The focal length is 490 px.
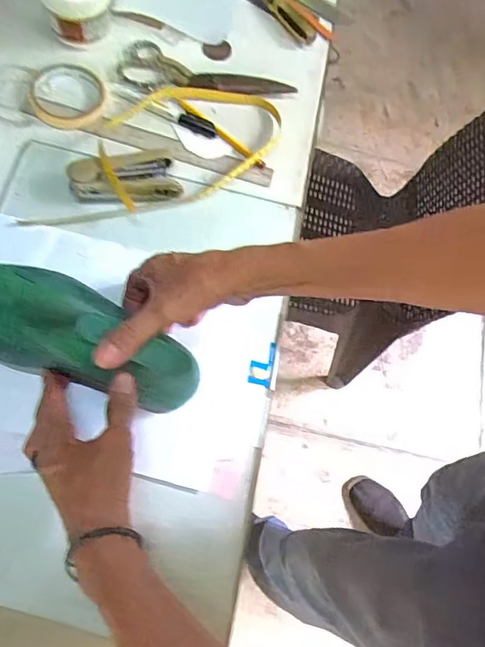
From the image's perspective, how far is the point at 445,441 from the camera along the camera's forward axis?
1249 mm

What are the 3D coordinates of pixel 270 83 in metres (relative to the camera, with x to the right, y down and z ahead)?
(0.036, -0.302, 0.616)

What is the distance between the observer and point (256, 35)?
0.654m

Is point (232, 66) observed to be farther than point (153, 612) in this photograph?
Yes

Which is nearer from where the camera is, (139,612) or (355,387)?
(139,612)

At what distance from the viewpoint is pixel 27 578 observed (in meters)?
0.480

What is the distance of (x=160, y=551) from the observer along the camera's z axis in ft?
1.462

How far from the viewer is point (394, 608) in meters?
0.490

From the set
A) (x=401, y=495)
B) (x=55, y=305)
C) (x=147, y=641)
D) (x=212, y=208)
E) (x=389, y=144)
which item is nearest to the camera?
(x=147, y=641)

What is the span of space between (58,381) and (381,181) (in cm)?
130.7

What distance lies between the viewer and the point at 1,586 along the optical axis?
0.470 m

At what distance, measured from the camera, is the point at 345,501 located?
1.177m

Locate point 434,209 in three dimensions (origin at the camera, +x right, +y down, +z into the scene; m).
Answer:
(0.359, -0.213, 0.913)

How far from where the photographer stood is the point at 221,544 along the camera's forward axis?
0.461 meters

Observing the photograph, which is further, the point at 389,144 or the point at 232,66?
the point at 389,144

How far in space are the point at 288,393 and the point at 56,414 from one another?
87.5 centimetres

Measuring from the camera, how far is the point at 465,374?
4.177 feet

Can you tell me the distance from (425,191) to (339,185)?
0.534 ft

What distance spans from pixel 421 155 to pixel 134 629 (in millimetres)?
1557

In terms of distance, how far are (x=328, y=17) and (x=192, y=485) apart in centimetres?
63.5

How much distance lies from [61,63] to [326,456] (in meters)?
0.992

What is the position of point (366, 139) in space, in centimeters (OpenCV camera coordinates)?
(38.2, -56.6, 150.2)

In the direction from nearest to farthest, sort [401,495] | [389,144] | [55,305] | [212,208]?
1. [55,305]
2. [212,208]
3. [401,495]
4. [389,144]
